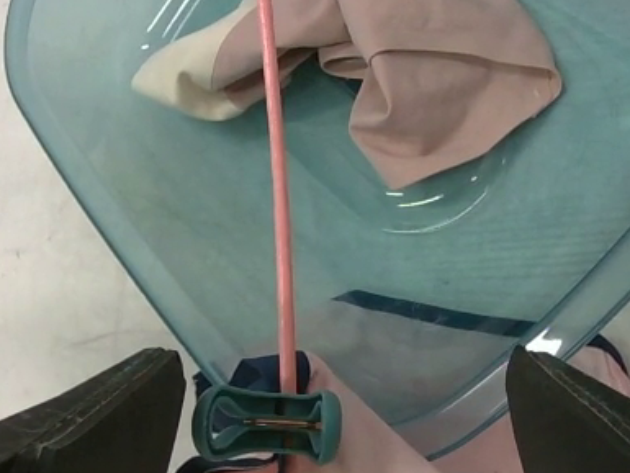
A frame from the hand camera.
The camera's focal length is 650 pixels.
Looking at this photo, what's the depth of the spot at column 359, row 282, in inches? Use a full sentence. The distance between the lens and the spot at column 359, row 282 is 13.0 in.
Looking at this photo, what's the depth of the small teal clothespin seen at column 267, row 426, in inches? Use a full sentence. The distance between the lens and the small teal clothespin seen at column 267, row 426 is 6.6 in.
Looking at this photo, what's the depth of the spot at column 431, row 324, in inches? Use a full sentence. The distance between the lens and the spot at column 431, row 324 is 11.9 in.
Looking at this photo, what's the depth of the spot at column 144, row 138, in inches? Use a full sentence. The distance between the lens and the spot at column 144, row 138 is 17.1 in.
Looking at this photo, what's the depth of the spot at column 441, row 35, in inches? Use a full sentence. The distance between the lens and the spot at column 441, row 35 is 11.0 in.
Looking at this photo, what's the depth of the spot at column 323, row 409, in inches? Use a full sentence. The distance between the lens and the spot at column 323, row 409 is 6.7 in.
